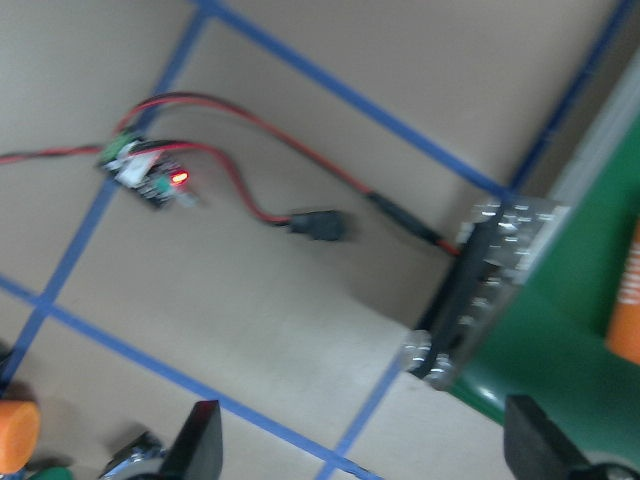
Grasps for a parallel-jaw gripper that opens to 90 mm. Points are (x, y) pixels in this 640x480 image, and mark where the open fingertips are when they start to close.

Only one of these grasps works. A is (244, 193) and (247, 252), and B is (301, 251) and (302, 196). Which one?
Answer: B

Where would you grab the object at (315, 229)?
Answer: [[312, 252], [313, 194]]

